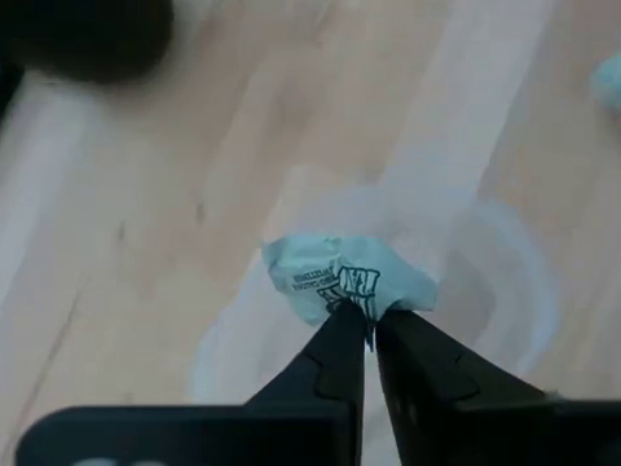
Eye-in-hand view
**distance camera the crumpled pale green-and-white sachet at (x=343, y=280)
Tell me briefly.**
Roughly 10.3 cm from the viewpoint.

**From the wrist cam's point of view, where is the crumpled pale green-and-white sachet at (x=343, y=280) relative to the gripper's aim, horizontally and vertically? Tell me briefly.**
Approximately 0.6 cm to the left and 1.0 cm up.

